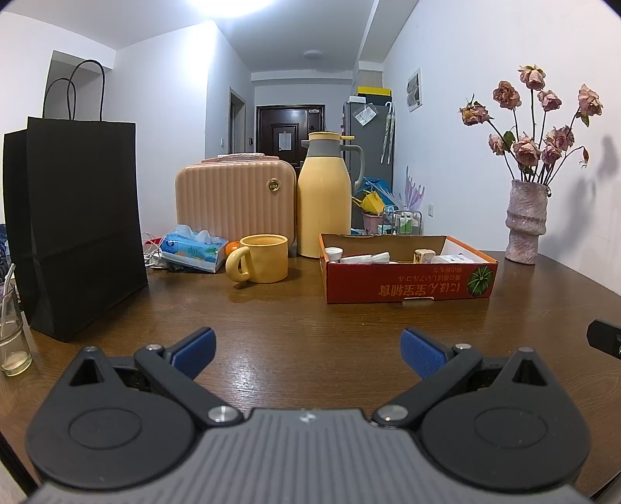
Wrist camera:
How much more remote from the camera is the surface at (359, 194) than the surface at (196, 182)? Give it in metres. Leave out the unit.
2.40

From where the camera stands, is the surface at (436, 64) or the surface at (322, 399) closer?
surface at (322, 399)

Can you tell how much farther the camera is from the surface at (316, 106) than from the surface at (441, 42)? Give it in metres. Leave out the unit.
3.06

Distance of the surface at (398, 147) relative to the surface at (316, 106)? Give it in metres. Leave out the unit.
2.33

